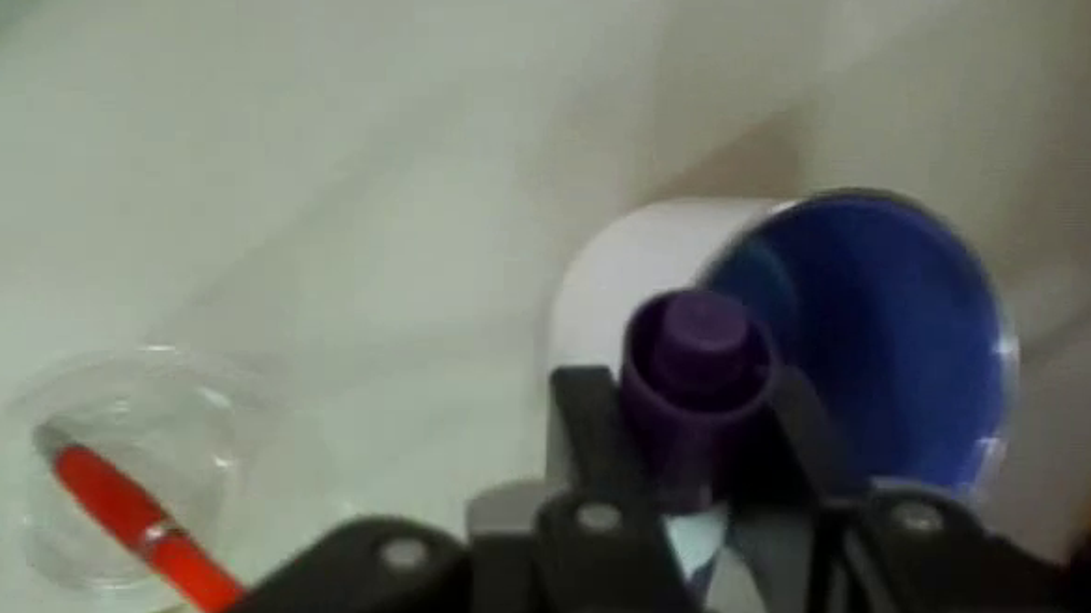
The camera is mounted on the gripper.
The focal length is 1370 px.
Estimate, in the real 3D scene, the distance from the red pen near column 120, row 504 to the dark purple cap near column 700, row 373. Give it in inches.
8.2 inches

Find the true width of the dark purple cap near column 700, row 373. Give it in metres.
0.016 metres

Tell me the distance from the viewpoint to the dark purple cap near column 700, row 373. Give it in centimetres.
15.1 centimetres

